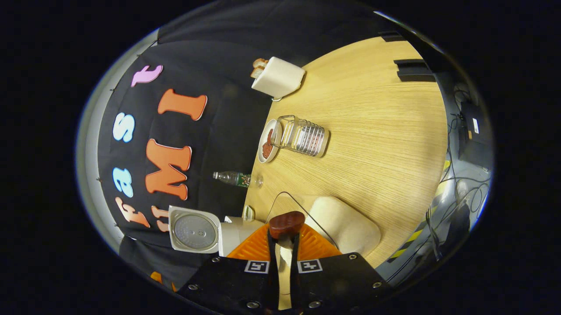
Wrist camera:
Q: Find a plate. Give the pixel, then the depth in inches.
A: x=263, y=140, 24.8 inches
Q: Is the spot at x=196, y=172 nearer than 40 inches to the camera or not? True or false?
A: true
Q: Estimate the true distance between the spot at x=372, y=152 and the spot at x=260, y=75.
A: 16.4 inches
